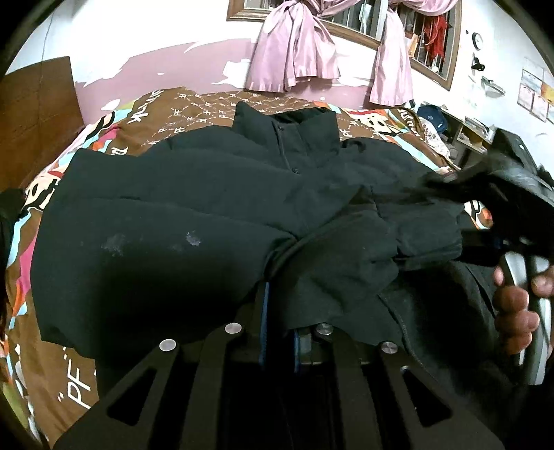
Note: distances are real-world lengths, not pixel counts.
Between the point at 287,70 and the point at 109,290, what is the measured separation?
3.518 ft

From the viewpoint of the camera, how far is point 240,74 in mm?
849

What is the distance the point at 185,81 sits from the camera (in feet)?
2.591

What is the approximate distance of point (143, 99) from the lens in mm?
602

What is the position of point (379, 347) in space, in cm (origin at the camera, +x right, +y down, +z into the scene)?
(3.9, 4.4, 6.6)

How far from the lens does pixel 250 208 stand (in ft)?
0.600

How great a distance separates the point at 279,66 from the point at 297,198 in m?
0.970

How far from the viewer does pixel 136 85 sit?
705 millimetres

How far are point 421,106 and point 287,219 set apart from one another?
168.4cm

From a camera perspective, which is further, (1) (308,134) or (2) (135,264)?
(1) (308,134)

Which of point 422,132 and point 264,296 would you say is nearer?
point 264,296

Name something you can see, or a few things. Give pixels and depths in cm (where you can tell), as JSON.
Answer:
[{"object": "large black padded jacket", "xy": [194, 215]}, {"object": "brown wooden headboard", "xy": [37, 114]}, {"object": "patterned bedspread", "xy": [194, 114], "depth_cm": 56.5}]

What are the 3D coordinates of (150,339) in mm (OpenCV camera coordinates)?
(-80, 67, 102)

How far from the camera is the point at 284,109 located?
28.03 inches

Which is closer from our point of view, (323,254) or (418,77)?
(323,254)

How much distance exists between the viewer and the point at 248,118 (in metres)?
0.333

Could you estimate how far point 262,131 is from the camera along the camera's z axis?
1.086 feet

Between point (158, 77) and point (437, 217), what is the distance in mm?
1211
